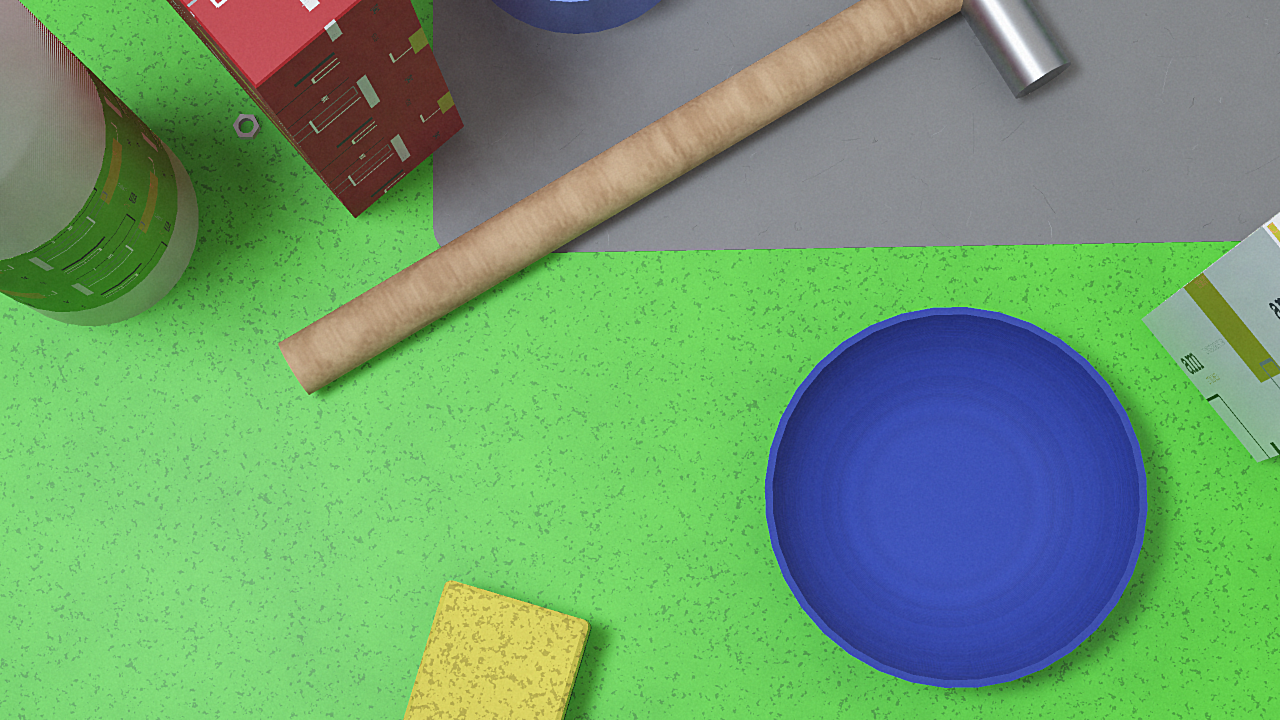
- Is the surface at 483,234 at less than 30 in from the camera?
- no
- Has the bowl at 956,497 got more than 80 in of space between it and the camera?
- no
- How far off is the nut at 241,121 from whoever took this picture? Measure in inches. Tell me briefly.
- From the viewpoint of this photo, the nut at 241,121 is 38.4 in away.
